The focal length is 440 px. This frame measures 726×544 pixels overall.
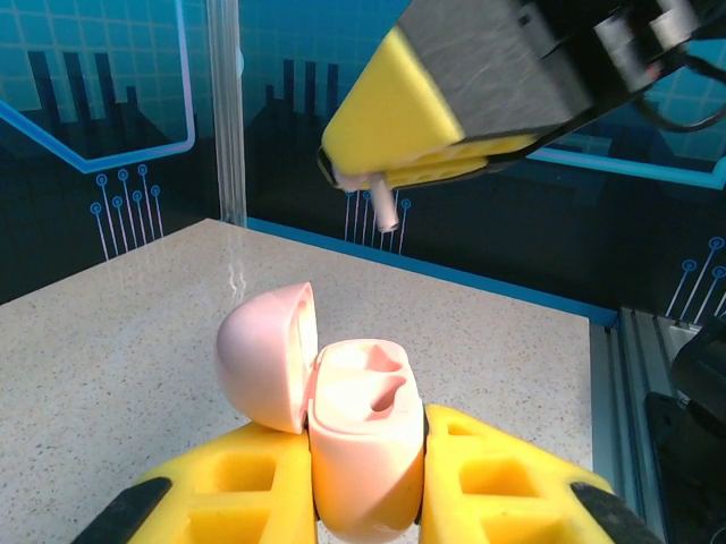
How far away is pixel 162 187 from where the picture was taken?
2.484 ft

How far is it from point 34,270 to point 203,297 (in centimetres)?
22.6

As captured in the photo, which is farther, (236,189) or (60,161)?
(236,189)

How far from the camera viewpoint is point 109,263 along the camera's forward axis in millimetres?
683

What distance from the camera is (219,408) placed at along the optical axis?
0.433 meters

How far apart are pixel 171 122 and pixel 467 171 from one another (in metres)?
0.707

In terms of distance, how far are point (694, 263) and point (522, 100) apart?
64.5 cm

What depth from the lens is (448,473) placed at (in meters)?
0.064

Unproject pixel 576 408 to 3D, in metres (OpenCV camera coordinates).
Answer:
(0.229, 0.147, 0.469)

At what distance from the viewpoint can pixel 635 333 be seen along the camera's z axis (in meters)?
0.611

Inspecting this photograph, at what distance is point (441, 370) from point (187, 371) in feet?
0.930

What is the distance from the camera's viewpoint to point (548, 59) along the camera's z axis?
13.1 centimetres

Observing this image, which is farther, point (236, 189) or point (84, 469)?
point (236, 189)

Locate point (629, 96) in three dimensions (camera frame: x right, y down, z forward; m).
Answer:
(0.077, -0.050, 0.126)

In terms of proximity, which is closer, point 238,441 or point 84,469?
point 238,441

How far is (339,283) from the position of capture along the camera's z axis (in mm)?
677

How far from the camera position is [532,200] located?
26.51 inches

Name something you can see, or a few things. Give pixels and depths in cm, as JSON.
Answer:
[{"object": "earbud", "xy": [385, 209], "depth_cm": 14.1}, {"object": "open pink case", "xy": [361, 397], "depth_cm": 7.9}]
